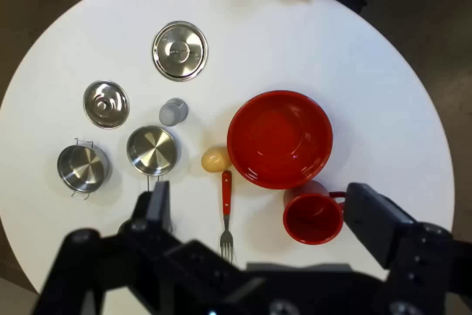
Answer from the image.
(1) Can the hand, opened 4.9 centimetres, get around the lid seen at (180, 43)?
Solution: No
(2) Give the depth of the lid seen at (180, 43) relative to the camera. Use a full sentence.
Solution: The z-distance from the camera to the lid seen at (180, 43) is 55.3 centimetres.
